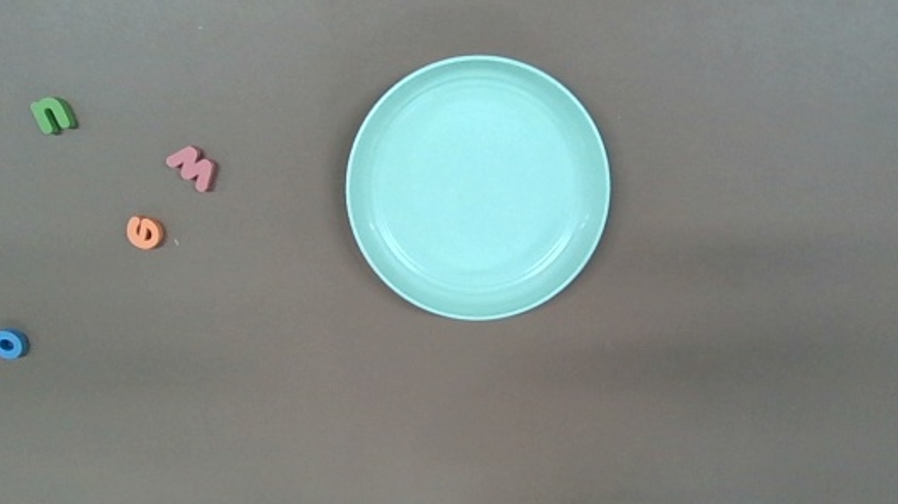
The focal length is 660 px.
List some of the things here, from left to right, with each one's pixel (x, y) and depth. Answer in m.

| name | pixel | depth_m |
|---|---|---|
| green letter n | [51, 114] | 0.492 |
| light turquoise plate | [477, 187] | 0.512 |

